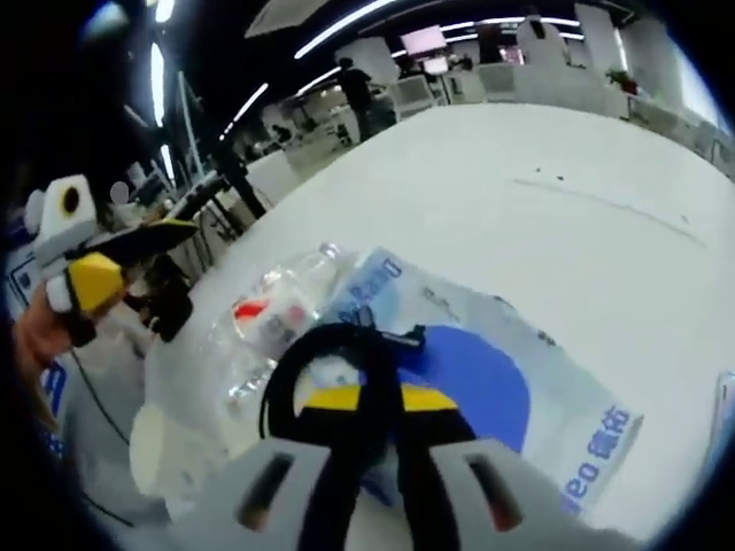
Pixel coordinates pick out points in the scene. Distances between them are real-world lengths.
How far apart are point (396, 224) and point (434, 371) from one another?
0.568ft

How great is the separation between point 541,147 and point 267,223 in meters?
0.515

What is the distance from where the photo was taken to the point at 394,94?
2.096 metres

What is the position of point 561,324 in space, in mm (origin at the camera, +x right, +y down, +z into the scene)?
(117, 28, 120)

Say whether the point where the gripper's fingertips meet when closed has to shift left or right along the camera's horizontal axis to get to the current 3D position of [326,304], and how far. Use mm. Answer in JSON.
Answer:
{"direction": "left", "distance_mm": 49}

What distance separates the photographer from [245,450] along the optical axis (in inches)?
5.26

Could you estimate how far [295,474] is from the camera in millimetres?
46

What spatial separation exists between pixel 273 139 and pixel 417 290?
586.0 cm

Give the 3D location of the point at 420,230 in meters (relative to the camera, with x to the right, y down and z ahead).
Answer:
(0.043, -0.050, 0.234)

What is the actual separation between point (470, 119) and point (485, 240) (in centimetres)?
48.9

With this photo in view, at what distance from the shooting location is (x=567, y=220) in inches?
6.65

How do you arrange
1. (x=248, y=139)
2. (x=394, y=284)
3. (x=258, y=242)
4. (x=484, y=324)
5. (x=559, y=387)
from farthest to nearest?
(x=248, y=139)
(x=258, y=242)
(x=394, y=284)
(x=484, y=324)
(x=559, y=387)

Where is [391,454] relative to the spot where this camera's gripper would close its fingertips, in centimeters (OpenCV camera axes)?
(-0.4, 3.3, -2.8)

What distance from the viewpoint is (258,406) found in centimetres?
15.9

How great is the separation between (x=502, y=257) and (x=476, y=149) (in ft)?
0.849

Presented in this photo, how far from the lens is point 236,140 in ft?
13.322

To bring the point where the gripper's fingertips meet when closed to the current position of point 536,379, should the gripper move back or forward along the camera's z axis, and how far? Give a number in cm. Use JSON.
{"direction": "back", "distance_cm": 3.0}

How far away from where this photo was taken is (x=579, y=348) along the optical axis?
0.104 metres

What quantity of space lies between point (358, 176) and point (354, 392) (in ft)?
1.287

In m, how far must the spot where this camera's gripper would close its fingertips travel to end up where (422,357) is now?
0.018

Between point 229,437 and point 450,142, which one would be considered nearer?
point 229,437

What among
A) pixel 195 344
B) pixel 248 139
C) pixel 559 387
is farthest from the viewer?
pixel 248 139

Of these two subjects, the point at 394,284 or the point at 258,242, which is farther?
the point at 258,242

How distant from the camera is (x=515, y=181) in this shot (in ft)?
0.777

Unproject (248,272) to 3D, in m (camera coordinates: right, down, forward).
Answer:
(-0.189, -0.011, 0.319)

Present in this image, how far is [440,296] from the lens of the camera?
15.5 centimetres

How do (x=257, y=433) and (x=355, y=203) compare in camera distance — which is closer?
(x=257, y=433)
